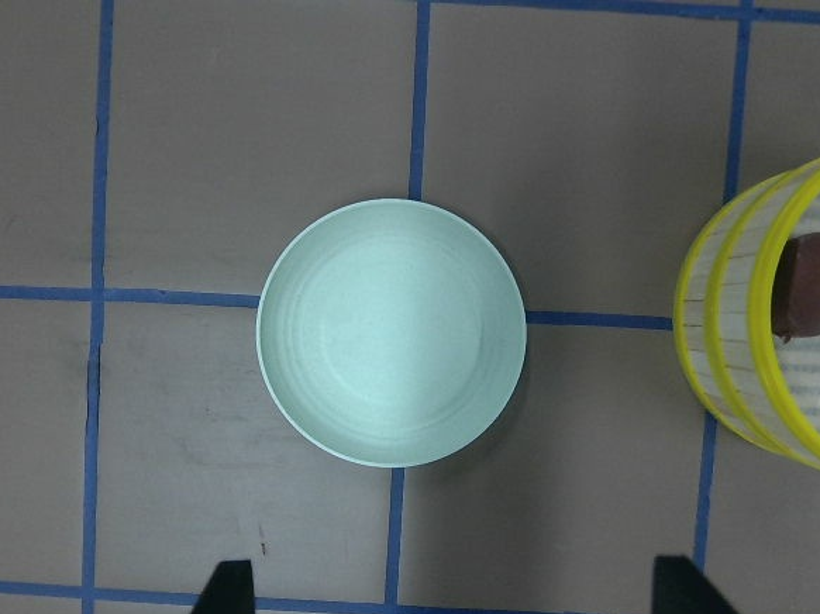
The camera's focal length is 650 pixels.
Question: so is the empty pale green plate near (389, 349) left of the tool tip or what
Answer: Yes.

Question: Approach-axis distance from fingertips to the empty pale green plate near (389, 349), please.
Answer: Roughly 0.351m.

